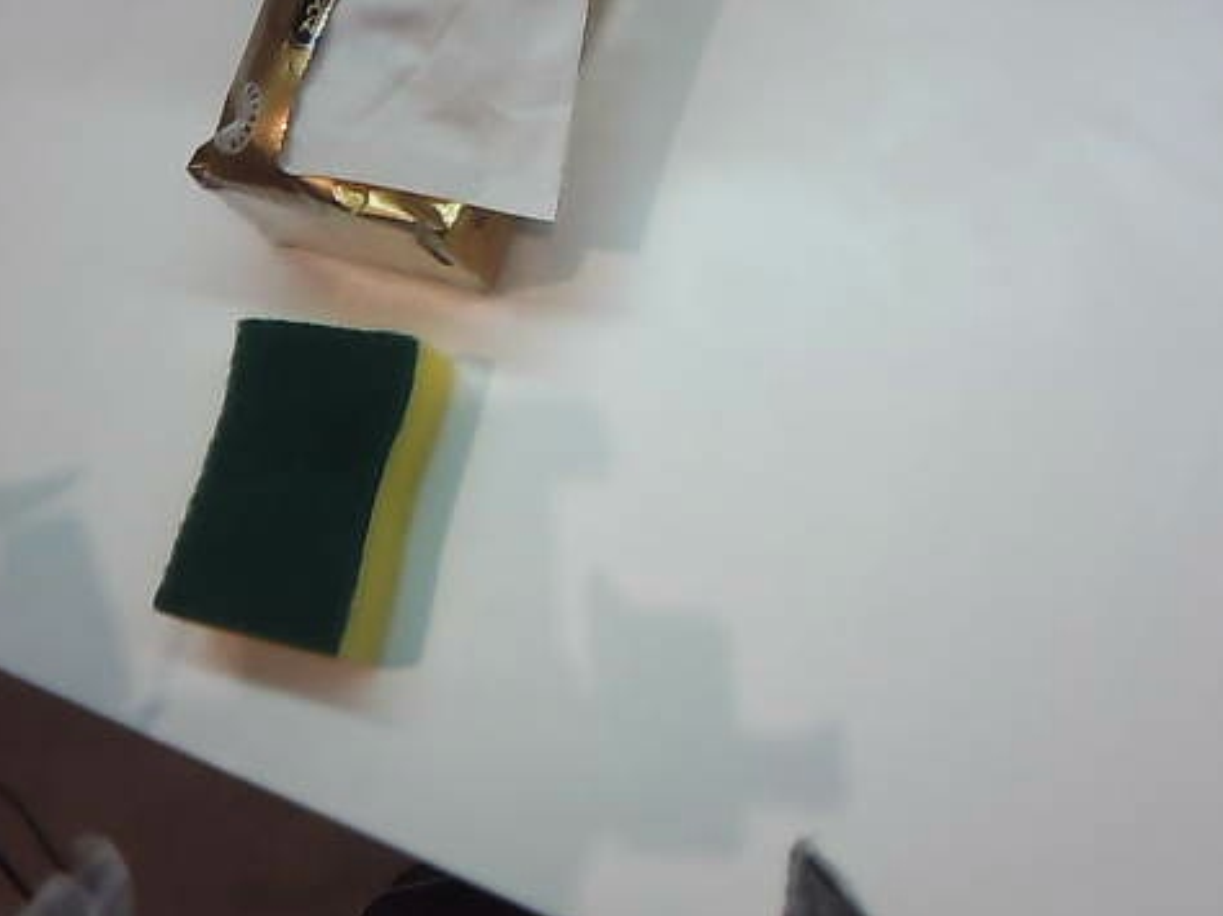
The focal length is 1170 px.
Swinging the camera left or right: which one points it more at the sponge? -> Left.
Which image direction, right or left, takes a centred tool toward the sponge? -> Left.
